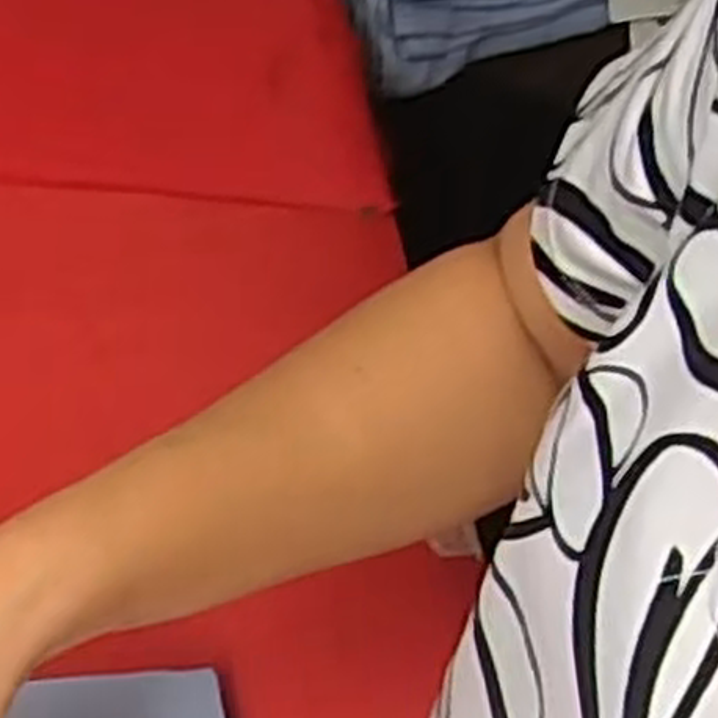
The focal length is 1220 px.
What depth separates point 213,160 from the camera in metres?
0.63

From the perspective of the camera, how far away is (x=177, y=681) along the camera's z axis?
0.44 meters

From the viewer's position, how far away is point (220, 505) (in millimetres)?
343

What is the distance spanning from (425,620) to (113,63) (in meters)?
0.35

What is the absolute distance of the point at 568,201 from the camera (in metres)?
0.35

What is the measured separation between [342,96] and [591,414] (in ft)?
1.35

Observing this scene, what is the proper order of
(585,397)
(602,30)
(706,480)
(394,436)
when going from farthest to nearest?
(602,30)
(394,436)
(585,397)
(706,480)

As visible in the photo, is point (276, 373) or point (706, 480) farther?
point (276, 373)

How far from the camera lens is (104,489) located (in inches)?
13.19

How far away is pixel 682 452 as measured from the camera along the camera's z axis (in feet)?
0.84

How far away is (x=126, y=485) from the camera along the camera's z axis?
0.34 meters

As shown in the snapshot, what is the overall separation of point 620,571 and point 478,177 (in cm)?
64.5

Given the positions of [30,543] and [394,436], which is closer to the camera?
[30,543]

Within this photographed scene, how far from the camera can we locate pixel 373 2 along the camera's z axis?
2.702 feet

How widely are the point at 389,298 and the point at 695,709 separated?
18.5cm

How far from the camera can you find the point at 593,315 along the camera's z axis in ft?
1.14

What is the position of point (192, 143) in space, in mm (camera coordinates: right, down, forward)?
(-86, -110, 636)

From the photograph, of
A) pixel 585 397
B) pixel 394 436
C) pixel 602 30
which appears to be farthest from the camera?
pixel 602 30

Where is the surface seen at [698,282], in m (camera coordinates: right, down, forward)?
(0.074, -0.016, 0.270)

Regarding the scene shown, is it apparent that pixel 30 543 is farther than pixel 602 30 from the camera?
No

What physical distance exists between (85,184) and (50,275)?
68 millimetres

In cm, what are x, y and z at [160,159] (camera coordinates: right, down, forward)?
(-10.1, -10.1, 62.7)
